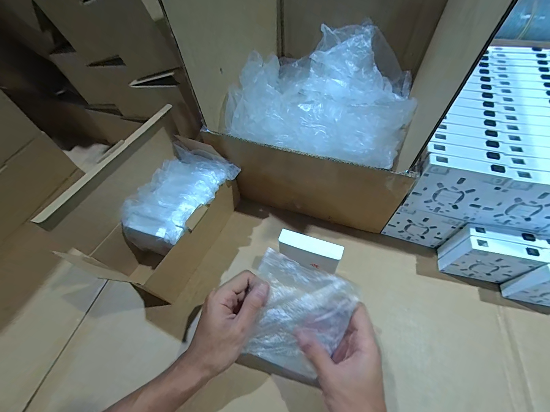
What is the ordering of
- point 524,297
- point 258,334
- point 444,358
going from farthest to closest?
1. point 524,297
2. point 444,358
3. point 258,334

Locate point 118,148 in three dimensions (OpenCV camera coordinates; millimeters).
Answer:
(-190, -70, 301)

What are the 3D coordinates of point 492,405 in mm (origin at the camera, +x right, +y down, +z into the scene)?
(262, 240, 298)

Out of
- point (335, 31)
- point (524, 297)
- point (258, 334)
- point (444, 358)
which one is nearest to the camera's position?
point (258, 334)

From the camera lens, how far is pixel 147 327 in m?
0.355

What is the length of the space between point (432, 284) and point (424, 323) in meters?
0.062

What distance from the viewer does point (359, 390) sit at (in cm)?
24.1

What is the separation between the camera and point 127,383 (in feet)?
1.073

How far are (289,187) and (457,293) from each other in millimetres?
299

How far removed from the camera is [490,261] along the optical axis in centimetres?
33.9

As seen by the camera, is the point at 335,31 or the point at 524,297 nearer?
the point at 524,297

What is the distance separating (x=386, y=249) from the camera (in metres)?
0.419

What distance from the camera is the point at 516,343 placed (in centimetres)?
33.6

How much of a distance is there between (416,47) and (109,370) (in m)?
0.707

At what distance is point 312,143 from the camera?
1.177 feet

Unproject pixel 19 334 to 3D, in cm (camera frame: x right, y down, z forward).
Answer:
(-36.6, 18.3, 35.4)

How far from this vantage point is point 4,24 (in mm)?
423

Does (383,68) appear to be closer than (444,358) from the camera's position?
No

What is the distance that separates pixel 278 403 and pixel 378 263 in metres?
0.242

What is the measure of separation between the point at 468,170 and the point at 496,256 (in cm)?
13.3

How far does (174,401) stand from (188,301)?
0.130 m

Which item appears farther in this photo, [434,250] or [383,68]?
[383,68]

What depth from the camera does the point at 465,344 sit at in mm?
332
